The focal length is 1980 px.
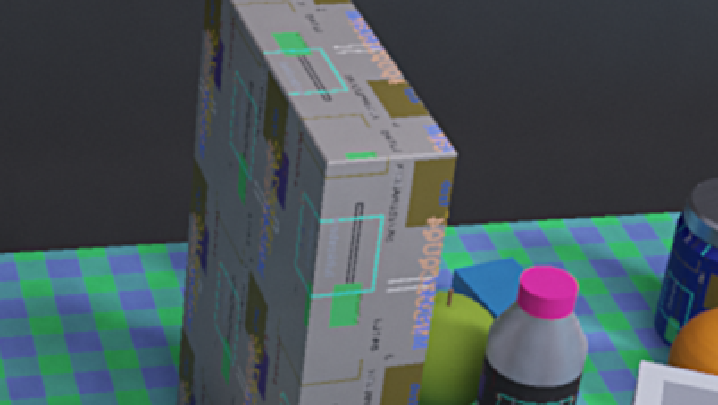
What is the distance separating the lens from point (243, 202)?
91.5cm

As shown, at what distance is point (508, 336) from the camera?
102.7 centimetres

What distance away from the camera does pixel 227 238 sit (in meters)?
0.947

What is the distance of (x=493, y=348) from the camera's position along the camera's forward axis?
103.2 centimetres

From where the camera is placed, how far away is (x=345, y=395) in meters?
0.863

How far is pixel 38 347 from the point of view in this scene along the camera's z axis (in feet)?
3.686

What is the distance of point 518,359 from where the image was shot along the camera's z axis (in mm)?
1022

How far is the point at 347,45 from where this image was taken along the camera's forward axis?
2.889ft
